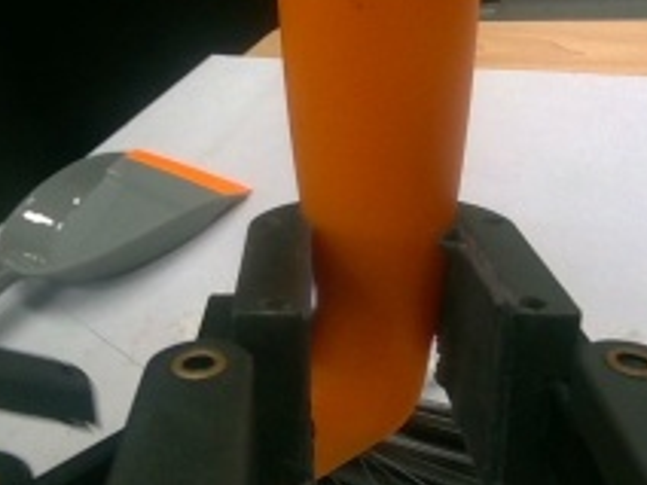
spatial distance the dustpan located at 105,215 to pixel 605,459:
50.2 centimetres
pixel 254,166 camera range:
48.9 centimetres
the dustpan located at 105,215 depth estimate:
52.3 centimetres
